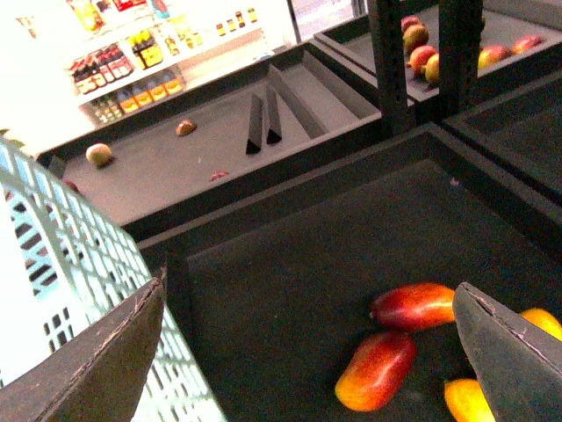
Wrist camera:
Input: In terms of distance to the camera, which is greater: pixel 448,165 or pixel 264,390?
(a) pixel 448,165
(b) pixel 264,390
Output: a
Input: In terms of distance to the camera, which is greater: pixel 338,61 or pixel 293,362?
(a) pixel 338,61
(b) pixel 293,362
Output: a
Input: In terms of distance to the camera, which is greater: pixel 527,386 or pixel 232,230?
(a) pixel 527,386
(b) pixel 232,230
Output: b
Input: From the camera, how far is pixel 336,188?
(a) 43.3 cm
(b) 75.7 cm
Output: b
